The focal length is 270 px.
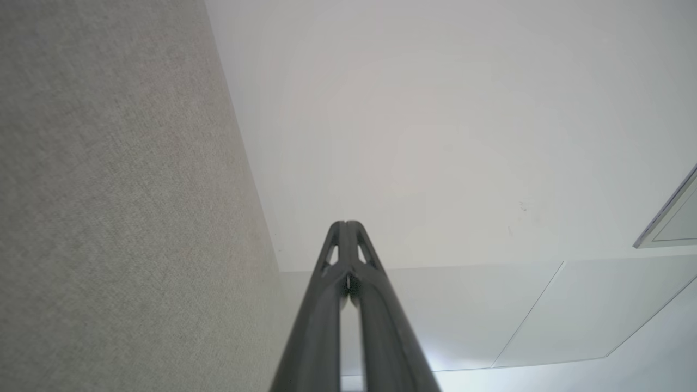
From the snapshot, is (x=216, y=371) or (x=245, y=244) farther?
(x=245, y=244)

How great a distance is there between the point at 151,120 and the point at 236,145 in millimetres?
174

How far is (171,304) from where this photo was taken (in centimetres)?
21.4

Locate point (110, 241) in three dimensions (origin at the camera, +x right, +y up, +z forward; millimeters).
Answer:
(-148, -35, 160)

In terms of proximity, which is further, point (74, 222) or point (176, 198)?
point (176, 198)

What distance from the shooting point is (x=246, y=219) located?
15.59 inches

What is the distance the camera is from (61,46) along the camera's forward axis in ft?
0.443

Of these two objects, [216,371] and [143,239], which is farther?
[216,371]

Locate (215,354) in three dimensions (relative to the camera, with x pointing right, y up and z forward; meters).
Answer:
(-0.144, -0.183, 0.280)

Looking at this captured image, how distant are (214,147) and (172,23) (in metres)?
0.123

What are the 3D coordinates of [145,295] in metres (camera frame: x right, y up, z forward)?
(-0.146, -0.079, 0.185)

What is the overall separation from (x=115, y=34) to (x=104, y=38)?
12 millimetres

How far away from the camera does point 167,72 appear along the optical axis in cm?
22.7

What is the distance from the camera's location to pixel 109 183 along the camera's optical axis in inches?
6.38

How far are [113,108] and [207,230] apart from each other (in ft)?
0.474

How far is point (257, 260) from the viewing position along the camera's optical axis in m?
0.437

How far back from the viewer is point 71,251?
136 millimetres

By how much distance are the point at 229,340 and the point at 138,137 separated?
25.4 cm

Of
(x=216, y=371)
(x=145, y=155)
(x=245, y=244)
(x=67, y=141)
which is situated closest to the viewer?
(x=67, y=141)

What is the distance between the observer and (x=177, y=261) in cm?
22.3

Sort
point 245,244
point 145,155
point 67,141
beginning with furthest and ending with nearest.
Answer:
point 245,244 → point 145,155 → point 67,141

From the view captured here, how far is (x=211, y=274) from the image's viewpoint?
27.8 centimetres

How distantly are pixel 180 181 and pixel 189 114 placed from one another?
0.069 meters
